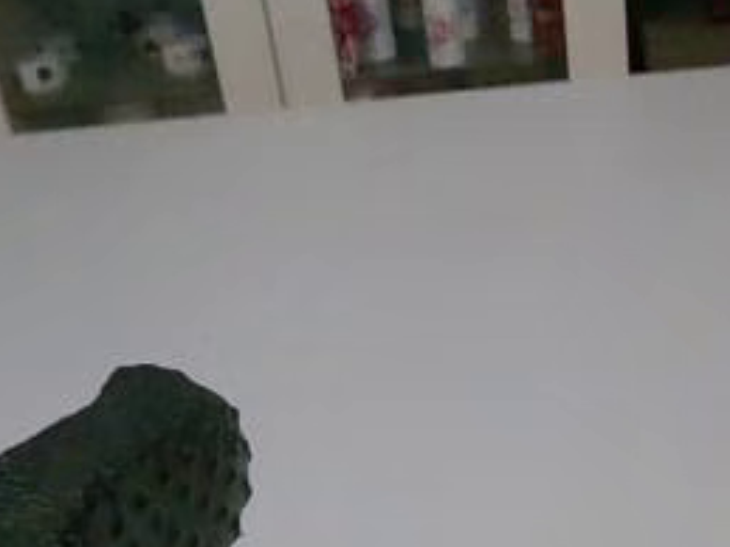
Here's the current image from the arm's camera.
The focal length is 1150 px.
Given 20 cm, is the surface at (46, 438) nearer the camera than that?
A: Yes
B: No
A

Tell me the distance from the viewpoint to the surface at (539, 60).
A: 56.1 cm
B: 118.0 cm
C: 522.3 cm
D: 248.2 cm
B

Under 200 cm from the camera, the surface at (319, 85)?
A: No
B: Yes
B

